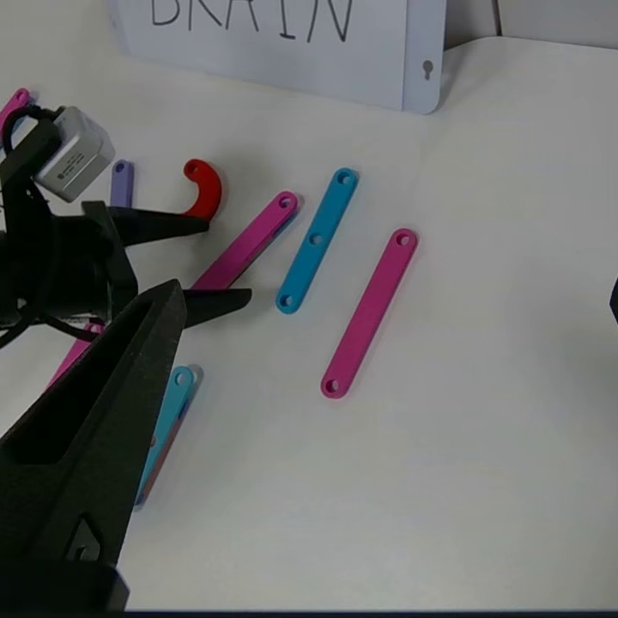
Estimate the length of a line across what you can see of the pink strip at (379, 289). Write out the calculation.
True span ≈ 13.1 cm
Opposite edges: (328, 398), (409, 229)
Span in pixels = √((409 - 328)² + (398 - 229)²) = 187 px
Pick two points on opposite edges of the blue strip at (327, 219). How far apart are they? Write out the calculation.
True span ≈ 12.0 cm
Opposite edges: (283, 311), (351, 170)
Span in pixels = √((351 - 283)² + (311 - 170)²) = 157 px
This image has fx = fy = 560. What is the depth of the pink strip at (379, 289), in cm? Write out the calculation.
Depth = focal length · true span / span in pixels = 560 · 13.1 / 187 = 39.2 cm
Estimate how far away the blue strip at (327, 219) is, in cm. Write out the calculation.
Depth = focal length · true span / span in pixels = 560 · 12.0 / 157 = 42.8 cm
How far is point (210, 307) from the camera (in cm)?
39.8
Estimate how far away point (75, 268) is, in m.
0.348
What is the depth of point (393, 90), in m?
0.420
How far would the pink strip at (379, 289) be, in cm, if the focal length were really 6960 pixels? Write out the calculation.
Depth = focal length · true span / span in pixels = 6960 · 13.1 / 187 = 487.6 cm
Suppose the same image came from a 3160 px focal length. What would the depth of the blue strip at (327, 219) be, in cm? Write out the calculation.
Depth = focal length · true span / span in pixels = 3160 · 12.0 / 157 = 241.5 cm
